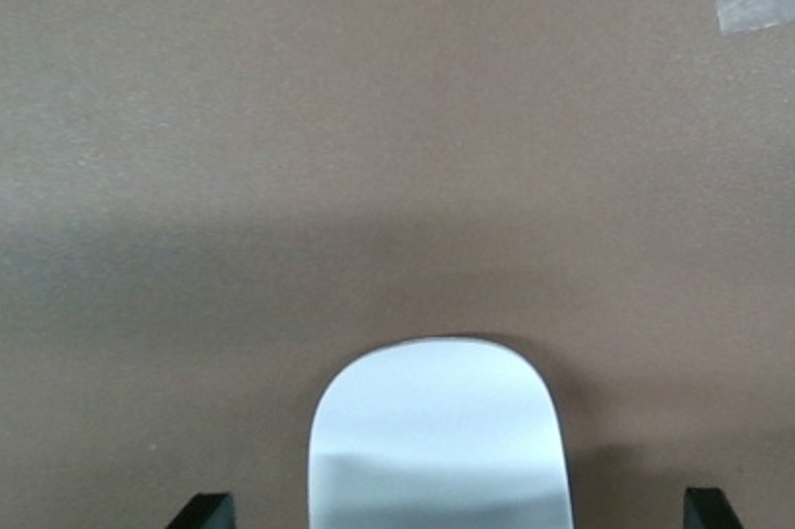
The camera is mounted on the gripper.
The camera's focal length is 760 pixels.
Query: What's the straight-line gap from fingertip to the mouse at (445, 514)?
Result: Around 10 mm
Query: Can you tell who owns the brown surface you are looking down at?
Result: No, I can't tell.
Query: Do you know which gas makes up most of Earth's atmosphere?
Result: Nitrogen makes up most of Earth's atmosphere.
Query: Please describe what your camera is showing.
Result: A smooth white object with a rounded end lies on a brown surface, with two dark gripper tips at the bottom edge and a pale scrap in the top right corner.
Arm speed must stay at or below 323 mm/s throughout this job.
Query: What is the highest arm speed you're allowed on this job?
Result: The highest allowed arm speed is 323 mm/s.
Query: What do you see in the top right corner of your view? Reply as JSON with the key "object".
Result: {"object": "pale, translucent piece of material, partly cut off"}
